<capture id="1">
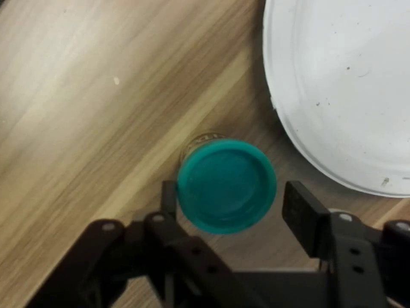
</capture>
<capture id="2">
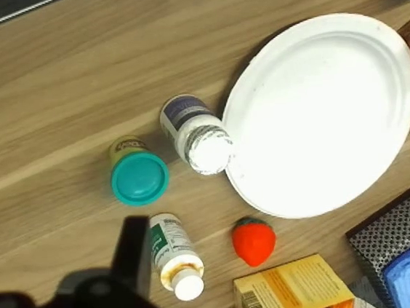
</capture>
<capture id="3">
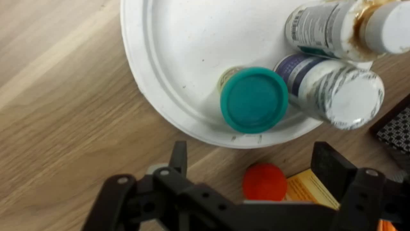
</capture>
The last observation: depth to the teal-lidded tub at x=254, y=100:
17.6 cm
